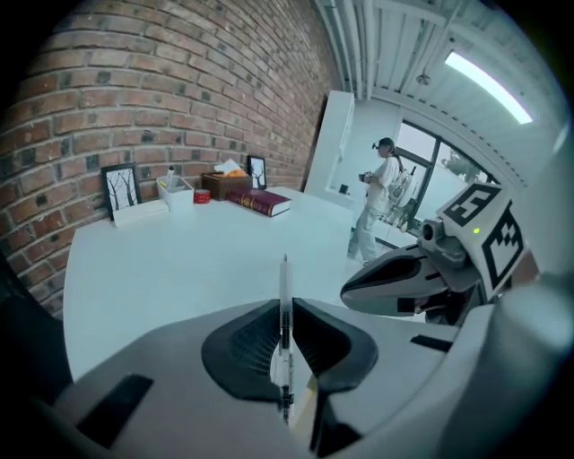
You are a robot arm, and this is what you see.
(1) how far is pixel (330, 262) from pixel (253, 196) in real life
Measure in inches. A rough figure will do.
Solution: about 14 inches
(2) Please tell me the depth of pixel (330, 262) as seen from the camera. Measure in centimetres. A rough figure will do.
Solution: about 32 centimetres
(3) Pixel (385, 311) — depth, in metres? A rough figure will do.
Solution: about 0.10 metres
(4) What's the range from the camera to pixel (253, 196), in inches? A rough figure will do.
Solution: about 19 inches
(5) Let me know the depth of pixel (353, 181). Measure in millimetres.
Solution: about 2335 millimetres
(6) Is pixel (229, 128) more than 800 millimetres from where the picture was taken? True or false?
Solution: false
